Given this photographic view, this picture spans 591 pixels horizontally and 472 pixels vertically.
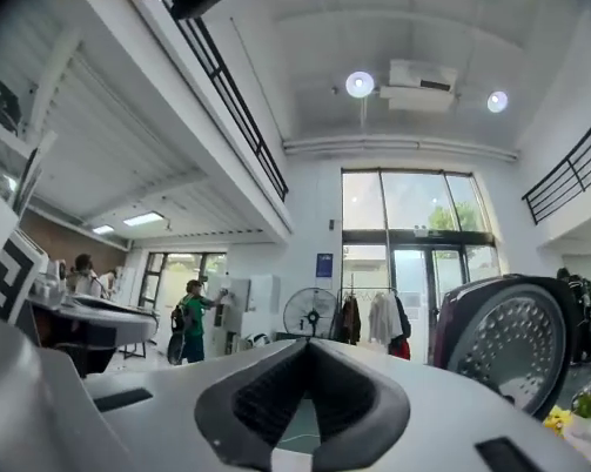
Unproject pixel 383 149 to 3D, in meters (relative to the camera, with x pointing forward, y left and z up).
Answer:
(3.728, -2.023, 2.075)

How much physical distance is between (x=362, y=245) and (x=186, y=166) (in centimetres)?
318.4

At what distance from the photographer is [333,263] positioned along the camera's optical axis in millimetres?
3128

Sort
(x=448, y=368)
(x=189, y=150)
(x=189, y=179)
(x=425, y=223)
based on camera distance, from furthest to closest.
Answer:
(x=425, y=223) → (x=189, y=179) → (x=189, y=150) → (x=448, y=368)

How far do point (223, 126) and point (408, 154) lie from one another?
159.25 inches

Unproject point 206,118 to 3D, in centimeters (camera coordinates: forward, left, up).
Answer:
(139.6, 80.9, 107.3)

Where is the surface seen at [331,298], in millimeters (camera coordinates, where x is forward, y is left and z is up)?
(2832, -610, -1059)

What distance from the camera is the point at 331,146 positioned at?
389.3cm

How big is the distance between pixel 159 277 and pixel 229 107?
477.7cm

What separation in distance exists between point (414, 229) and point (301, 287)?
254.9cm

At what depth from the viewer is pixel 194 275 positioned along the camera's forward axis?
4.118 metres

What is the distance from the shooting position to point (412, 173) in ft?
12.263

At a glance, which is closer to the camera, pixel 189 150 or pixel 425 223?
pixel 189 150

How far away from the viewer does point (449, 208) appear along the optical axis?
3167 millimetres

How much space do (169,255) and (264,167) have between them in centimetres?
387.2

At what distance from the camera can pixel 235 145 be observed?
173.4 cm

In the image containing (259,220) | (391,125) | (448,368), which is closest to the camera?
(448,368)

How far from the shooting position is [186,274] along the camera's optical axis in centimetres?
420.3

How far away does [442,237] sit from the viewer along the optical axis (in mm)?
2950

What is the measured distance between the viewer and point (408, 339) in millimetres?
2451

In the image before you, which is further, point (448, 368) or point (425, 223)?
point (425, 223)

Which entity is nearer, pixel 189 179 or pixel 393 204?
pixel 189 179

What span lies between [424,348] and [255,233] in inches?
156.22
